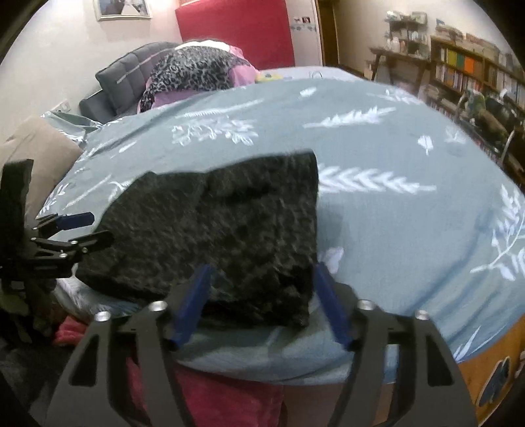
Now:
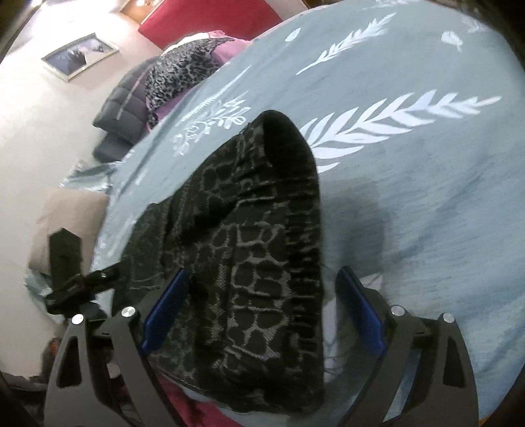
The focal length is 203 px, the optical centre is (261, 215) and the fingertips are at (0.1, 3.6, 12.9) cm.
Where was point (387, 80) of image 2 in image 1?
[365, 157]
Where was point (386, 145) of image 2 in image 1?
[353, 194]
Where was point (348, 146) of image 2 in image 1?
[330, 188]
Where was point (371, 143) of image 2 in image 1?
[344, 190]
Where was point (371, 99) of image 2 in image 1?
[351, 164]
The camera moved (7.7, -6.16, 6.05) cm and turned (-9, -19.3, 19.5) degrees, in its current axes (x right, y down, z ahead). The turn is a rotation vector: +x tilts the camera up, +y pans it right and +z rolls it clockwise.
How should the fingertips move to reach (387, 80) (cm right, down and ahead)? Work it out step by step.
Same point in image 1: (365, 157)
Lens distortion: too large to triangulate
Estimated depth ≈ 15.8 cm
Right of the camera ≈ 14.3 cm
Down from the camera ≈ -15.3 cm
Offset = (right, down, depth) - fingertips = (14.3, -15.3, 15.8) - (0.1, 3.6, 12.9) = (14.2, -18.9, 2.9) cm
Between the fingers? no
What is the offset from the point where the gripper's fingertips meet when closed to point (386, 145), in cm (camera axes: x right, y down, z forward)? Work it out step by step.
Same point in image 1: (353, 194)
Lens distortion: too large to triangulate
Estimated depth ≈ 12.4 cm
Right of the camera ≈ 9.4 cm
Down from the camera ≈ -5.3 cm
Offset = (right, down, depth) - fingertips = (9.4, -5.3, 12.4) - (0.1, 3.6, 12.9) = (9.3, -8.9, -0.5) cm
Between the fingers? no
